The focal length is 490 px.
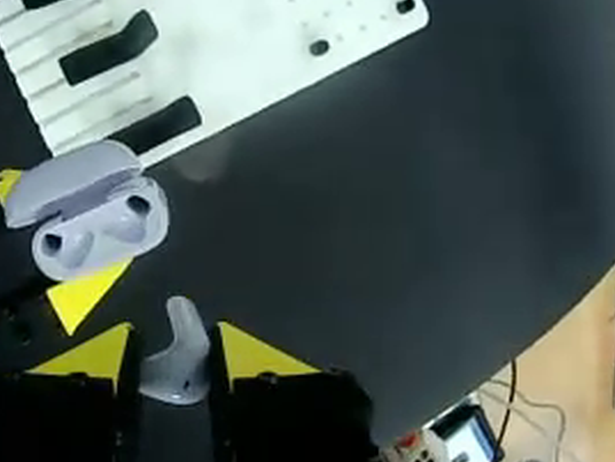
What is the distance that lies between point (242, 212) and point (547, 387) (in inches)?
57.42

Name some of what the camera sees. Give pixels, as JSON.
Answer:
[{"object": "pale earbud", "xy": [173, 359]}]

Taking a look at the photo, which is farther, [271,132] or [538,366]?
[538,366]

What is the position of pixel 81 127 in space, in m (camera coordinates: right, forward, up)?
(-0.149, 0.292, 0.067)

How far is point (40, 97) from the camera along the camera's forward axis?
27.9 cm

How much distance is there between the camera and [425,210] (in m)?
0.383

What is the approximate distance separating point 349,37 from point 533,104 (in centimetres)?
18.9

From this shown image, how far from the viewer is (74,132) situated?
0.957ft

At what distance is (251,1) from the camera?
1.004 feet

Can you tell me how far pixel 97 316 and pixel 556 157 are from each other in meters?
0.417

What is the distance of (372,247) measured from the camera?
14.82 inches

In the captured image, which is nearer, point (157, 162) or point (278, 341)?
point (157, 162)

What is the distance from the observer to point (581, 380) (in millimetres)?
1456

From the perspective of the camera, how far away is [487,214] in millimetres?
402

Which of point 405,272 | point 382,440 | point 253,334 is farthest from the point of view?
point 382,440

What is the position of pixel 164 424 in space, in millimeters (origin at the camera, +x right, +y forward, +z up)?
(-106, 359, -159)

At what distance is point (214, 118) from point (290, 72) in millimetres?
62

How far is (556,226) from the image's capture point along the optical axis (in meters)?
0.430
